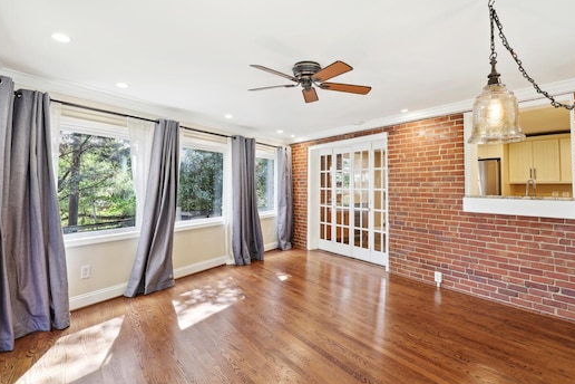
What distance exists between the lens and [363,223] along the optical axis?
466 cm

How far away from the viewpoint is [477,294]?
317 centimetres

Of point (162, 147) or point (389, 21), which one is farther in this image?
point (162, 147)

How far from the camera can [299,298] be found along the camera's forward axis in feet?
10.4

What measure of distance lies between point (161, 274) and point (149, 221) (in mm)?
665

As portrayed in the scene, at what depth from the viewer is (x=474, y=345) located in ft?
7.28

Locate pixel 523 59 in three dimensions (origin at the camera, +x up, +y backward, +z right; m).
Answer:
(1.05, -2.20, 1.88)

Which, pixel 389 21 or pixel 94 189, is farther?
pixel 94 189

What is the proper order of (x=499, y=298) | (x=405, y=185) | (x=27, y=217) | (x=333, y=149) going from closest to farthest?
(x=27, y=217), (x=499, y=298), (x=405, y=185), (x=333, y=149)

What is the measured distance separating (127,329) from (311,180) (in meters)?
3.80

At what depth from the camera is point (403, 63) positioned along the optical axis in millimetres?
2274

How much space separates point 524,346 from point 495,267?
1.02m

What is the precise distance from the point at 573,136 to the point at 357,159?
264 cm

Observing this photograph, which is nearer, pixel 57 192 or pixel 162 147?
pixel 57 192

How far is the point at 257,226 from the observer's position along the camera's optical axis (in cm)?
475

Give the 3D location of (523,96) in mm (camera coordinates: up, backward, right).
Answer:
(988, -2868, 2453)

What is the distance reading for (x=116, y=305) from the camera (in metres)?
3.01

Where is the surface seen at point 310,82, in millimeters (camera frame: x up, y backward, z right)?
(866, -2213, 185)

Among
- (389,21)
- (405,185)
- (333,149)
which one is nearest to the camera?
(389,21)

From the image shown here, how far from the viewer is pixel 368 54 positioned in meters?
2.13

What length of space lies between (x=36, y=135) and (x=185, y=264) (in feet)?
7.40

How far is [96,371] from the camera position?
1.95 metres

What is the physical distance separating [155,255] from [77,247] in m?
0.78
